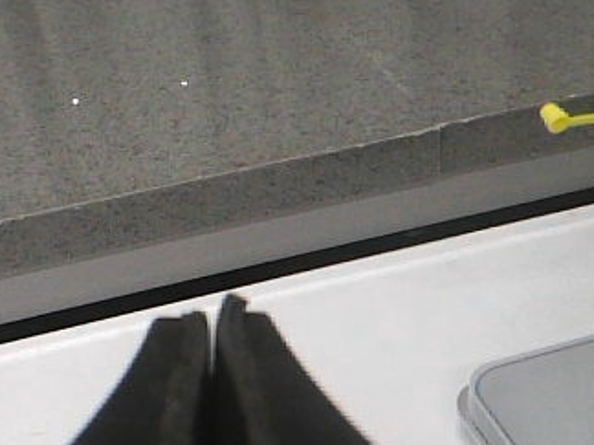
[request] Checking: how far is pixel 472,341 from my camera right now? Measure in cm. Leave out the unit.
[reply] 57.4
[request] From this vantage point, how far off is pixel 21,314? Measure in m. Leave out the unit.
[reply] 0.590
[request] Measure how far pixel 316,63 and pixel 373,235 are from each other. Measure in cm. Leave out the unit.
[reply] 15.2
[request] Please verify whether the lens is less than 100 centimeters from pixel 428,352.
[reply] Yes.
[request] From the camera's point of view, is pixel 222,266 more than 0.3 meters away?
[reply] Yes.
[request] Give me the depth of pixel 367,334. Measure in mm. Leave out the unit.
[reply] 584
